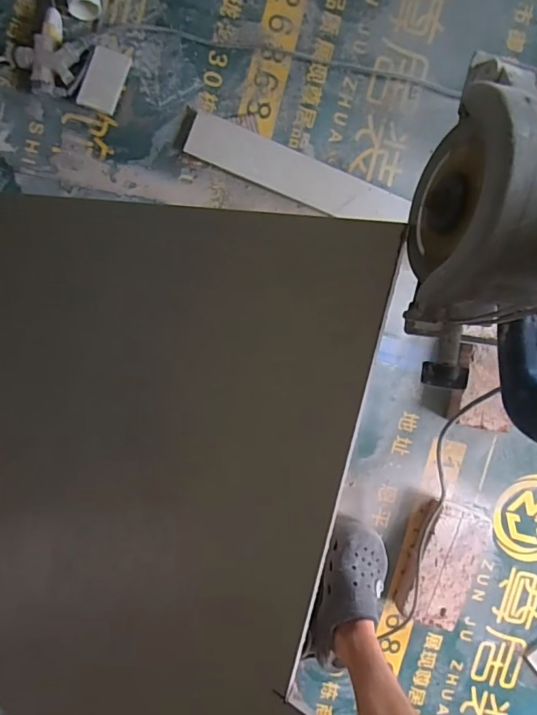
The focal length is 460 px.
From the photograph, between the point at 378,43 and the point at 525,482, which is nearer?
the point at 378,43

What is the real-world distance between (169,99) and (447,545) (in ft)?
3.013

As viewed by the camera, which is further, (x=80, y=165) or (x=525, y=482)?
(x=525, y=482)

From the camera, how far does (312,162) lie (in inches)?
31.22

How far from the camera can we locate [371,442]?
0.862m

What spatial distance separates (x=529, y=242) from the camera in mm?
233

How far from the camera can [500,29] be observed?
2.656 feet

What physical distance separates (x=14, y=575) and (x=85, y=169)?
0.630 m

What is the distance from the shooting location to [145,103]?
788 millimetres

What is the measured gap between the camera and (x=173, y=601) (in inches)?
17.33

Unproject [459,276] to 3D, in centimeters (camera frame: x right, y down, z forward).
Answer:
(10.2, -4.3, 24.8)

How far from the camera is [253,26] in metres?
0.790

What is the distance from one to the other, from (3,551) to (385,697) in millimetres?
556

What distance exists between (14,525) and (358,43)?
90.8cm

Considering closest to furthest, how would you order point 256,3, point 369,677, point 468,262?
point 468,262, point 369,677, point 256,3

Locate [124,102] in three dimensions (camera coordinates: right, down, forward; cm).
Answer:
(-24.4, -43.2, 78.6)

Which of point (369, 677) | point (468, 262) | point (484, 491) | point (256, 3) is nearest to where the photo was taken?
point (468, 262)

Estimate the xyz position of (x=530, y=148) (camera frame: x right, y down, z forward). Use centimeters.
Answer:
(12.3, -9.8, 21.8)

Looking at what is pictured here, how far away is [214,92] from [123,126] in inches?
6.49

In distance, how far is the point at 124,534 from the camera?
0.471m

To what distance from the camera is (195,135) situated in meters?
0.789

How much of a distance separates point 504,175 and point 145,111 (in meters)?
0.733

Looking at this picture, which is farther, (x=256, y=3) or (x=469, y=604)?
(x=469, y=604)
